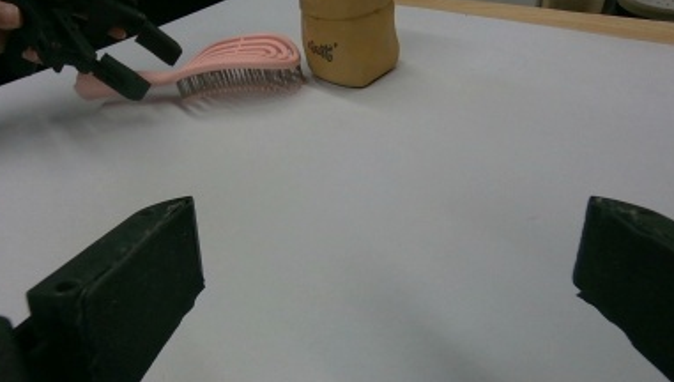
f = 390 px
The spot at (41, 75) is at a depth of 50 cm.
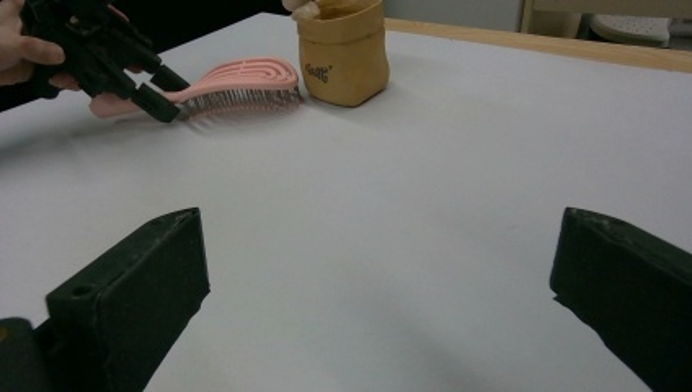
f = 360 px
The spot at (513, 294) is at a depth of 16 cm.
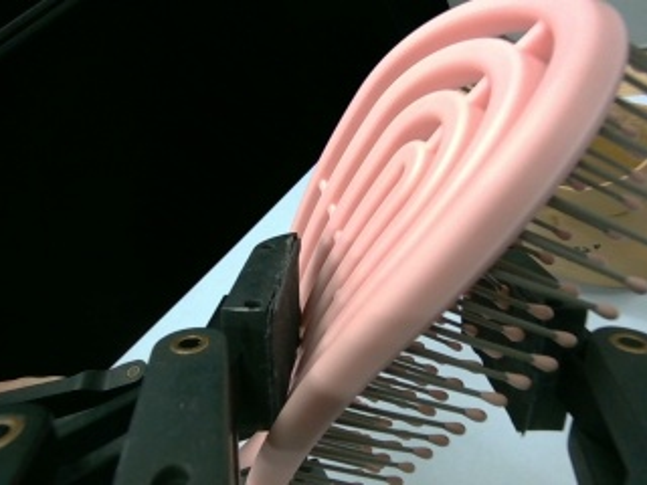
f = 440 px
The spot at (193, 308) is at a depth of 49 cm.
